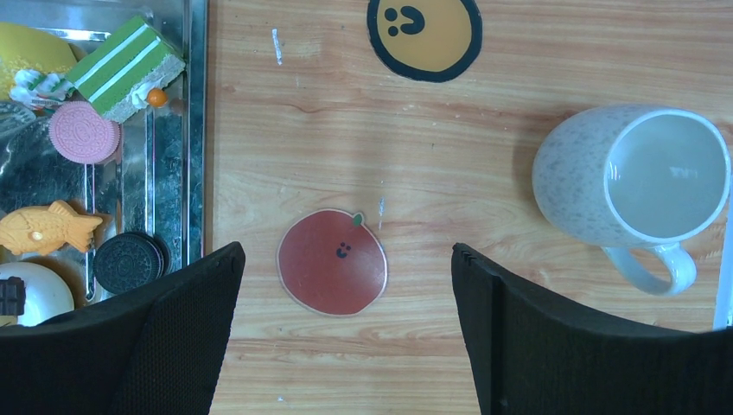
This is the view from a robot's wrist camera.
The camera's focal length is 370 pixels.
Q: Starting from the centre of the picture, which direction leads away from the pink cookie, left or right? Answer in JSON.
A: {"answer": "right"}
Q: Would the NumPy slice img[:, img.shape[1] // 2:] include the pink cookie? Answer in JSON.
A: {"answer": "no"}
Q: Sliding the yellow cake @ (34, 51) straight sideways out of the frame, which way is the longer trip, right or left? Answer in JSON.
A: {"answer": "right"}
